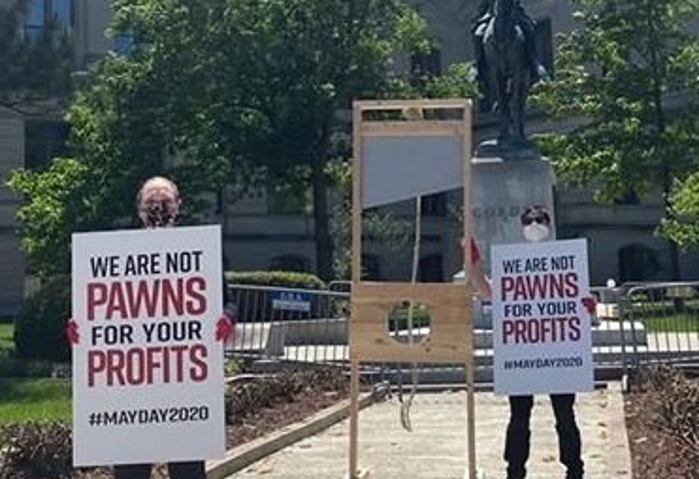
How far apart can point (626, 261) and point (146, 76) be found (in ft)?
79.3

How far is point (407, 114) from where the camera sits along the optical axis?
11.3m

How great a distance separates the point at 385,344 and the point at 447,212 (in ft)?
145

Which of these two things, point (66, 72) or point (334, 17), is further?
point (334, 17)

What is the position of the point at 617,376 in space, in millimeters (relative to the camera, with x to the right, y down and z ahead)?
(3985, 2034, 17329)

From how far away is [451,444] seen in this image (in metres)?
12.0

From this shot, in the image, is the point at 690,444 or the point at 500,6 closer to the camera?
the point at 690,444

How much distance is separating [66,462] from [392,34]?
29.3 m

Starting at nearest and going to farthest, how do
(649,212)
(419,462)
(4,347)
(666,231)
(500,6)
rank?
(419,462) < (500,6) < (4,347) < (666,231) < (649,212)

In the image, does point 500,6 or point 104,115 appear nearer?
point 500,6

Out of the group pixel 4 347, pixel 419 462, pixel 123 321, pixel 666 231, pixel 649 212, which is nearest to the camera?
pixel 123 321

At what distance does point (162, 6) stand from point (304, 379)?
19.4 metres

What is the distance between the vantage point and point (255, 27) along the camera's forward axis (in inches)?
1253

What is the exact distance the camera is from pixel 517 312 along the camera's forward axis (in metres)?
9.78

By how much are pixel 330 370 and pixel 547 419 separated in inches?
150

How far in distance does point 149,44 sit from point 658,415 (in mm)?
25851

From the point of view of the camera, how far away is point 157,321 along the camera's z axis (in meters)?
6.51

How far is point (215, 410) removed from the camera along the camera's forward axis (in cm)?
633

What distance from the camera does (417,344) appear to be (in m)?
9.21

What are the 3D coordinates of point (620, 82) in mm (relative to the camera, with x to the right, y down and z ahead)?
(8306, -4814, 35617)

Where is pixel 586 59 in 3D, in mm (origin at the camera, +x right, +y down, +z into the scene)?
(7472, -5659, 36642)

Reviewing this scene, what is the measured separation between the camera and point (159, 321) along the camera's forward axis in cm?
651

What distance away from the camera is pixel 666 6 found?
3545 cm
